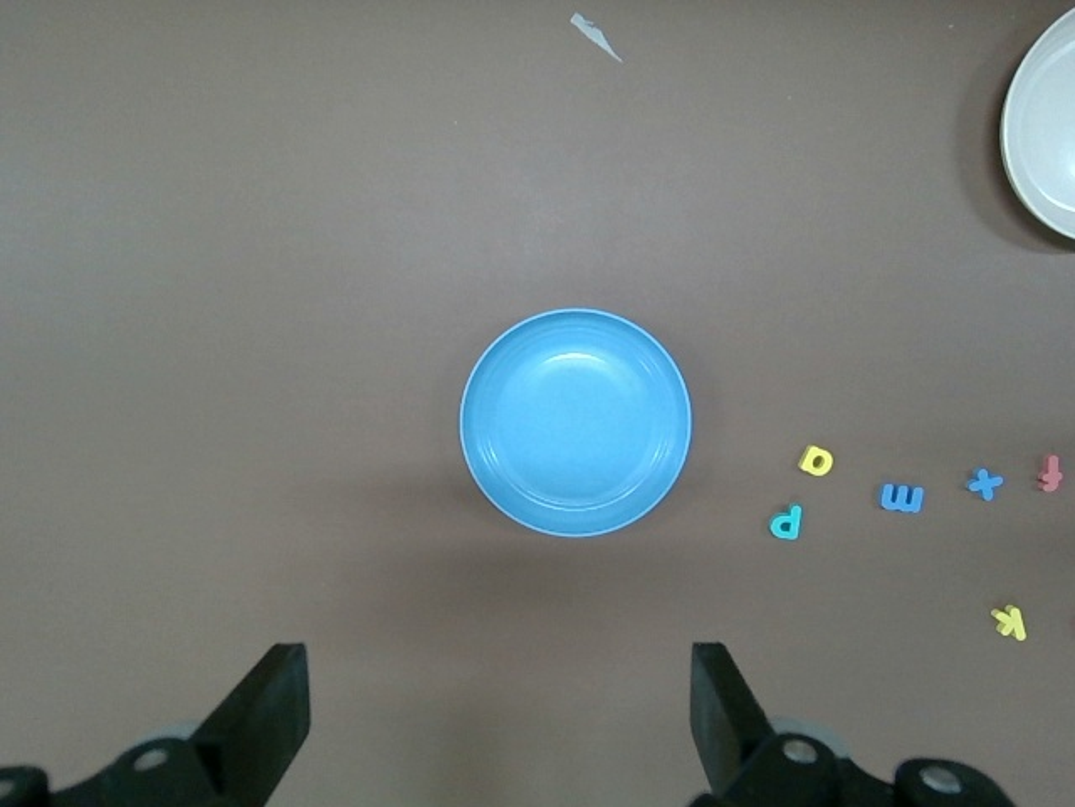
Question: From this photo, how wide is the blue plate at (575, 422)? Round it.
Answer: 20 centimetres

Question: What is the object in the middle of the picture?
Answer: A blue plate

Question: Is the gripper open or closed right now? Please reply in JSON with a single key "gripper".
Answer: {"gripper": "open"}

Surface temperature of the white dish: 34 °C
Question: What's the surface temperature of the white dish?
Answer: 34 °C

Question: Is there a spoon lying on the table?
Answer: No, there isn't.

